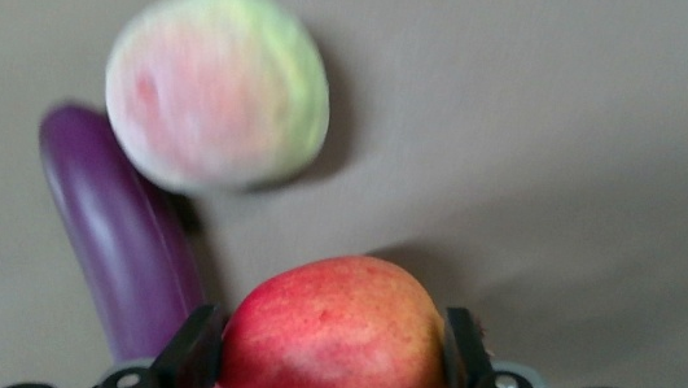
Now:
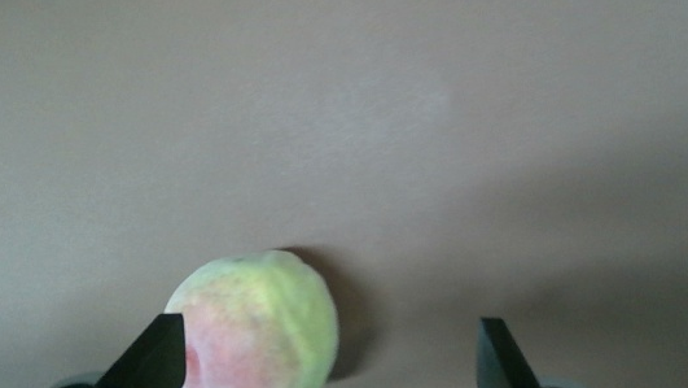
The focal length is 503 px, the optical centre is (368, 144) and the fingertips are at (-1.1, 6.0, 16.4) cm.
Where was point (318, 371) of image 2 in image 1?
[309, 114]
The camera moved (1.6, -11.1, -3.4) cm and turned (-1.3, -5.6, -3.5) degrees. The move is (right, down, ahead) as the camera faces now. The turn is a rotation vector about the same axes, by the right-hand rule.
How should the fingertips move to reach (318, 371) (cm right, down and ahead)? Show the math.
In image 1: (309, 114)
Lens distortion: small
Corrected for the turn = (309, 114) rotated by (1.3, 5.6, 3.5) degrees = (361, 101)
Parallax in y = 101 - 371 = -270 px
Pixels from centre = 101 - 144 = -43 px
Depth = (focal length · move down - pixels from centre · move ahead) / parallax = (503 · (-11.1) - (-43) · (-3.4)) / (-270) = (-5583.3 - 146.2) / (-270) = -5729.5 / (-270) = 21.2 cm
Right of the camera = (x - centre x) · depth / focal length = (318 - 368) · 21.2 / 503 = -2.1 cm
Down from the camera = (y - centre y) · depth / focal length = (371 - 144) · 21.2 / 503 = 9.6 cm
Offset = (right, down, depth) - fingertips = (-2.1, 9.6, 21.2) - (-1.1, 6.0, 16.4) = (-1.0, 3.6, 4.8) cm
Is that point where the fingertips would close? no
